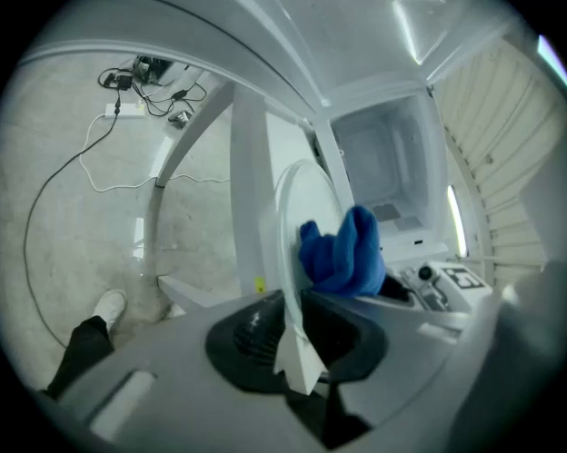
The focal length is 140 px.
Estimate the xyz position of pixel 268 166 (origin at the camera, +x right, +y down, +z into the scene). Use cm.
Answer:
(-1.4, -5.5, 11.7)

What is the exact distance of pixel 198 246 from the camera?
0.71m

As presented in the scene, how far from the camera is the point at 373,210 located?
0.40 m

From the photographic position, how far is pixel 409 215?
0.29 m

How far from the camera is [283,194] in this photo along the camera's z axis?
0.12 meters

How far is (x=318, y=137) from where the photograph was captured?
0.23 metres

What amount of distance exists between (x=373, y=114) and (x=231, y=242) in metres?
0.97

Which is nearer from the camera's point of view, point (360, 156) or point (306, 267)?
point (306, 267)

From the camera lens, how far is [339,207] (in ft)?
0.93

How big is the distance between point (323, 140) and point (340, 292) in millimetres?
257

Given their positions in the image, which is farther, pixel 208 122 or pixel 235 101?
pixel 208 122

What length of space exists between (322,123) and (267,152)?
0.17 meters

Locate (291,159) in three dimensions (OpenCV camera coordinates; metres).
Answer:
(0.009, -0.082, 0.155)

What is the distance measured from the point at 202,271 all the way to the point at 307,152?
80.5 cm

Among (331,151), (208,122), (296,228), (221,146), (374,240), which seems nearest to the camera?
(374,240)

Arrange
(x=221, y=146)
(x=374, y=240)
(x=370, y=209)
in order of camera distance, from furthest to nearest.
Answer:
1. (x=221, y=146)
2. (x=370, y=209)
3. (x=374, y=240)

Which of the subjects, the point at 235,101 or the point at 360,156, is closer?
the point at 235,101

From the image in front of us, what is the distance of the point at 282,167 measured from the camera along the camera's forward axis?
13.2 cm

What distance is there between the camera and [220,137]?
897 millimetres

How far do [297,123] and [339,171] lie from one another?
121mm

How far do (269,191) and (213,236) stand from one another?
31.56 inches

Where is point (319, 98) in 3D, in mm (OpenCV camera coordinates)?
(46, -167, 134)

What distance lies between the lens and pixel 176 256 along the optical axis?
609mm
